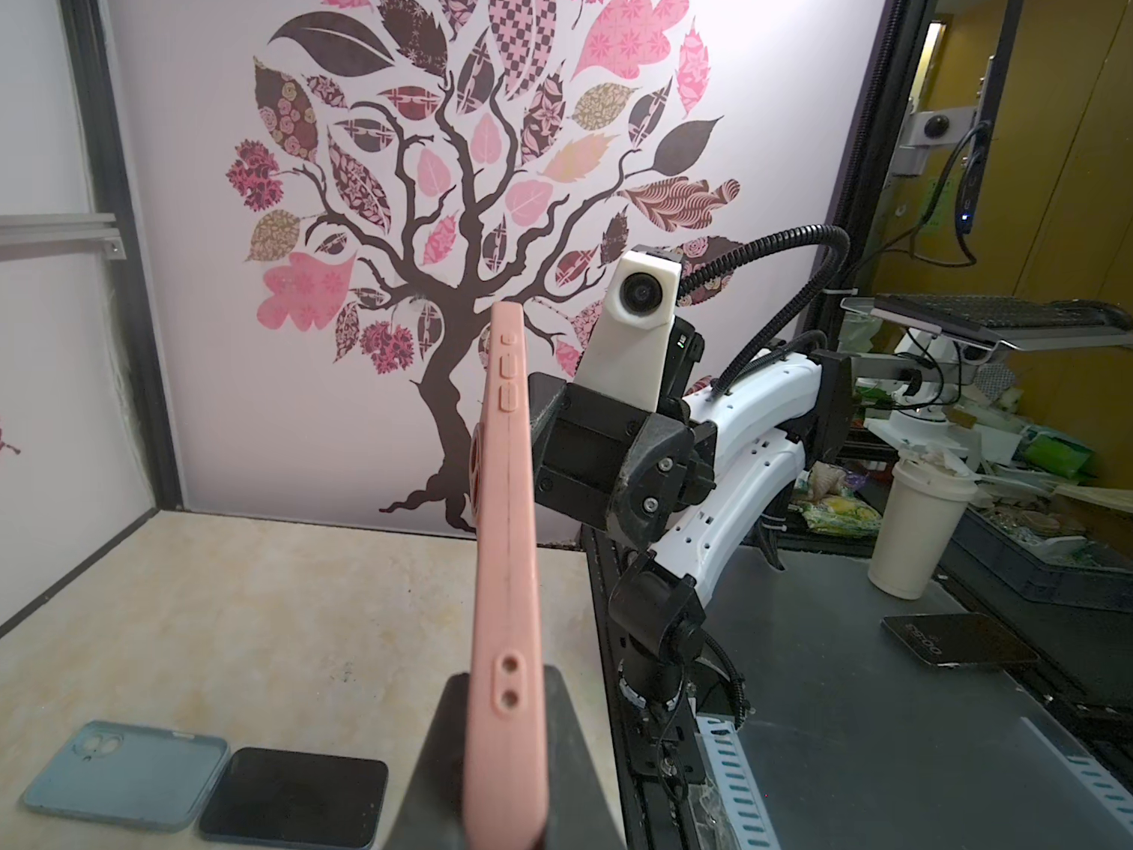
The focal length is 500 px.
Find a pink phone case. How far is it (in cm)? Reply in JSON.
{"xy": [505, 753], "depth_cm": 6.4}
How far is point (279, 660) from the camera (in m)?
0.58
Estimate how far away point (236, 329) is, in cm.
82.7
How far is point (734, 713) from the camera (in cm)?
54.9
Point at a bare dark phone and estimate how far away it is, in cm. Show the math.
Pixel: (295, 800)
Endpoints: (214, 792), (381, 809)
Span in the image = √((381 - 214)² + (809 - 792)²) = 168 px
Physical span ≈ 14.8 cm
Distance = focal length · physical span / span in the image = 500 · 14.8 / 168 = 44.0 cm
